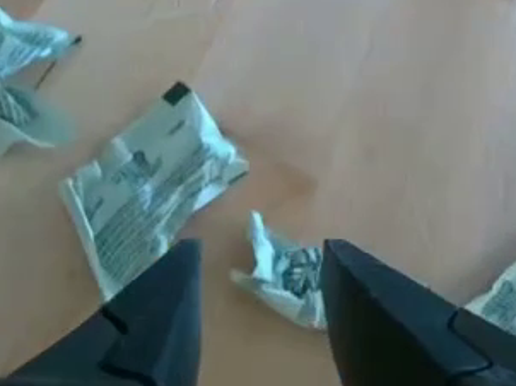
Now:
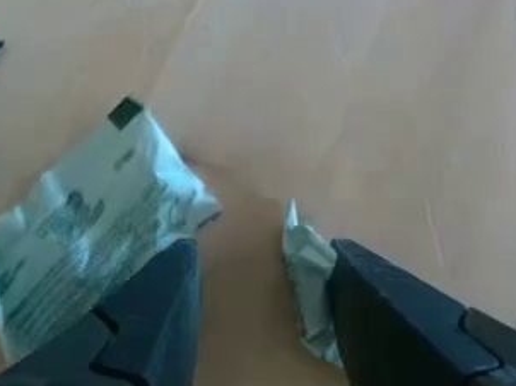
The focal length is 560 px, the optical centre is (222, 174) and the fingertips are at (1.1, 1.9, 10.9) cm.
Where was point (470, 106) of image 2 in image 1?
[444, 100]
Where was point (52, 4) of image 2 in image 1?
[117, 10]
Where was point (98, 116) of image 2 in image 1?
[155, 96]
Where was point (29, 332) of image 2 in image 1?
[106, 253]
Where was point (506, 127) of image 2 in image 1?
[472, 118]
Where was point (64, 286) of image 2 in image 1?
[133, 218]
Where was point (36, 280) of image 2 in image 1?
[112, 214]
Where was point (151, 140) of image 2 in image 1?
[196, 114]
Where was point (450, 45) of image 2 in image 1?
[428, 51]
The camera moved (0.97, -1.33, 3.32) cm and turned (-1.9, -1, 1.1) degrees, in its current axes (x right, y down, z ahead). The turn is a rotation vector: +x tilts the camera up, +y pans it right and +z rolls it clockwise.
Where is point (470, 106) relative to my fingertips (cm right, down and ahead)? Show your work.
In image 1: (444, 100)
Lens distortion: small
Corrected for the turn = (444, 100) rotated by (1.9, 1, -1.1) degrees = (455, 76)
Shift in y = 76 - 106 = -30 px
Pixels from centre = 76 - 174 = -98 px
Depth = (focal length * move down - pixels from centre * move ahead) / shift = (560 * (-1.33) - (-98) * 3.32) / (-30) = (-744.8 - (-325.36)) / (-30) = -419.44 / (-30) = 14.0 cm
Right of the camera = (x - centre x) * depth / focal length = (470 - 222) * 14.0 / 560 = 6.2 cm
Down from the camera = (y - centre y) * depth / focal length = (106 - 174) * 14.0 / 560 = -1.7 cm
From the fingertips = (right, down, depth) - fingertips = (6.2, -1.7, 14.0) - (1.1, 1.9, 10.9) = (5.1, -3.6, 3.1) cm
Is that point where the fingertips would close? no
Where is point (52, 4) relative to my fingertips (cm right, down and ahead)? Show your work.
In image 1: (117, 10)
Lens distortion: small
Corrected for the turn = (117, 10) rotated by (1.9, 1, -1.1) degrees = (123, -8)
Shift in x = 123 - 52 = 71 px
Pixels from centre = 123 - 222 = -99 px
Depth = (focal length * move right - pixels from centre * move ahead) / shift = (560 * 0.97 - (-99) * 3.32) / 71 = (543.2 - (-328.68)) / 71 = 871.88 / 71 = 12.3 cm
Right of the camera = (x - centre x) * depth / focal length = (52 - 222) * 12.3 / 560 = -3.7 cm
Down from the camera = (y - centre y) * depth / focal length = (4 - 174) * 12.3 / 560 = -3.7 cm
From the fingertips = (right, down, depth) - fingertips = (-3.7, -3.7, 12.3) - (1.1, 1.9, 10.9) = (-4.8, -5.6, 1.4) cm
Is that point where the fingertips would close? no
